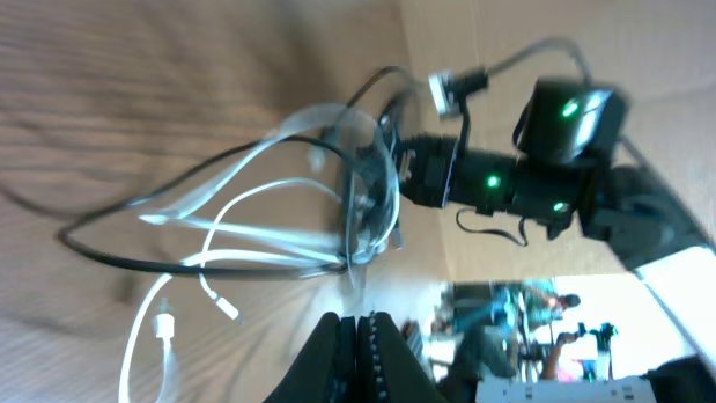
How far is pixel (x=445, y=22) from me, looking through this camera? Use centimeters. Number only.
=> 92
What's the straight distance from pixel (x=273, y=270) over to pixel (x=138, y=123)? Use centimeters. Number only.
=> 20
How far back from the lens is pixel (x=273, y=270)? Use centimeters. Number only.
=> 41
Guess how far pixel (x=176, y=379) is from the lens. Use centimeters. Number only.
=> 30
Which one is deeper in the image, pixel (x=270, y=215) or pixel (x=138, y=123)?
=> pixel (x=270, y=215)
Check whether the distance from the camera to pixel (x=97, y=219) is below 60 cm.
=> yes
